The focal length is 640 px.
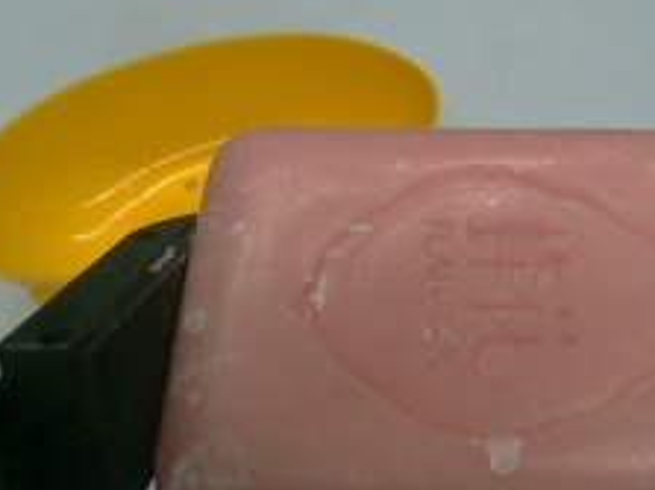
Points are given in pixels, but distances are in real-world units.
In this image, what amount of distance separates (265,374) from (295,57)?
137 mm

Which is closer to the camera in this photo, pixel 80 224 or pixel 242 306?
pixel 242 306

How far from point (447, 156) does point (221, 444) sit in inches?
1.67

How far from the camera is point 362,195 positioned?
7.9 centimetres

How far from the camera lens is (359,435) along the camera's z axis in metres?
0.068

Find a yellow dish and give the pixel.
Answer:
(183, 159)

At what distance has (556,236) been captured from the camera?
7.4 centimetres

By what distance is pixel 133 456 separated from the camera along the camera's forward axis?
7.4cm

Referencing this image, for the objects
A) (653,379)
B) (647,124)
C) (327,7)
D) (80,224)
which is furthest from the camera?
(327,7)

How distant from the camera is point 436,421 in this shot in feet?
0.222

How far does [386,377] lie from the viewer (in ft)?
0.231

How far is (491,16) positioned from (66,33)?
0.604 ft

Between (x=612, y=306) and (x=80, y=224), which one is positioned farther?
(x=80, y=224)

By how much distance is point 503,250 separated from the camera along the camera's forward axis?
0.074 meters

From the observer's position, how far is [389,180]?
0.259 feet

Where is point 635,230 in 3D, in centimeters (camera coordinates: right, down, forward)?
(3.7, -0.2, 7.3)

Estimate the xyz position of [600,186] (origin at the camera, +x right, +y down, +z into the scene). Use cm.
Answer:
(3.4, -0.7, 7.5)

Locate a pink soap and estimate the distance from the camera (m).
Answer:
(497, 335), 0.070 m

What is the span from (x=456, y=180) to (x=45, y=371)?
1.92 inches
